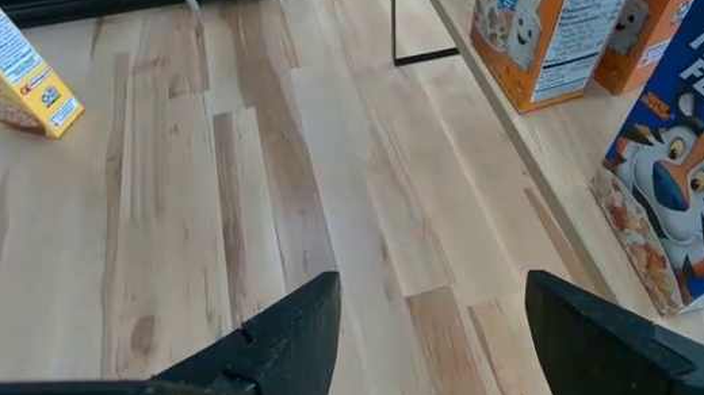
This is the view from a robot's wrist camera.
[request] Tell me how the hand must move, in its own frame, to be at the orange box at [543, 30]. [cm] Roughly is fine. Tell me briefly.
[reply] 6 centimetres to the right, 6 centimetres up and 13 centimetres forward from the fingertips.
